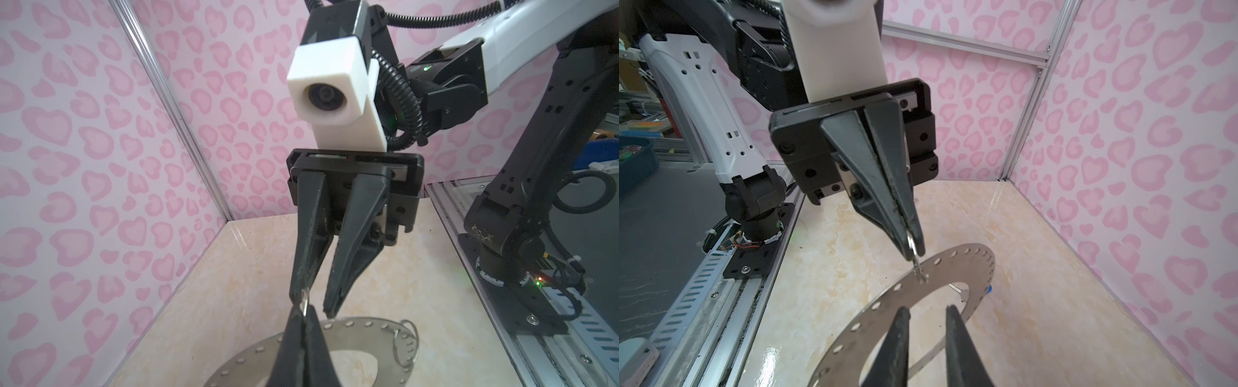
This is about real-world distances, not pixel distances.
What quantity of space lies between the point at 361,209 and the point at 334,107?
0.190 ft

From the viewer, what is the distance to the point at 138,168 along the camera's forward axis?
1.938 feet

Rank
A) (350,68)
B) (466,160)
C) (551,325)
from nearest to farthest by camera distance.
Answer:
1. (350,68)
2. (551,325)
3. (466,160)

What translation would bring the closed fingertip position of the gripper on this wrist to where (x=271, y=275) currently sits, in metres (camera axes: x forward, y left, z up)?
(0.462, 0.075, -0.145)

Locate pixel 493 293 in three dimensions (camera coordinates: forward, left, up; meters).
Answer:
(0.363, -0.324, -0.158)

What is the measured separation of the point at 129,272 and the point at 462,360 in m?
0.70

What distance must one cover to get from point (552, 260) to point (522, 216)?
0.17 metres

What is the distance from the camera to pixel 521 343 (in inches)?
12.18

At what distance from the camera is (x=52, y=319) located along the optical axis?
40.3 cm

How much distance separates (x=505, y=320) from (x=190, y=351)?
0.57m

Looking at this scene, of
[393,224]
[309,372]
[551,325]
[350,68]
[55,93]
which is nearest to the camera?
[309,372]

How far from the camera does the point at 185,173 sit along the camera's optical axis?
2.394 feet

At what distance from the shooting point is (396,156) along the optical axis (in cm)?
14.8

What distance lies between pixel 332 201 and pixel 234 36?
61.7cm

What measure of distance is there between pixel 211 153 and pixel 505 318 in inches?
33.14

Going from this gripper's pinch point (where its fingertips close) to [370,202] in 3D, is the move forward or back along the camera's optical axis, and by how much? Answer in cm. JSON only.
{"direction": "forward", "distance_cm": 3.7}

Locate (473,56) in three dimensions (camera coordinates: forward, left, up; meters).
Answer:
(0.186, -0.149, 0.110)

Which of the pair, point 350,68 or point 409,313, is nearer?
point 350,68

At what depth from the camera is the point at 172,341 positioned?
479 mm

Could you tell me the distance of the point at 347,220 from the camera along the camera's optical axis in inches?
5.14

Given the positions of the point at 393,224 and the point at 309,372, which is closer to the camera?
the point at 309,372

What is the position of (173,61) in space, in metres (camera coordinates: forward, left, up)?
(0.649, 0.381, 0.371)

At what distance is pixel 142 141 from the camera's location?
24.09 inches

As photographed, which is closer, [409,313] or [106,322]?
[409,313]

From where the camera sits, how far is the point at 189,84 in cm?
67.3

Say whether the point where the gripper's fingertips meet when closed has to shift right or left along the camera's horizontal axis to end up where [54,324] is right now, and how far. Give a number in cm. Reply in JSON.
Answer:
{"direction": "left", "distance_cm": 46.3}

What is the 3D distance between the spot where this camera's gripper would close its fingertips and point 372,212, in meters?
0.07
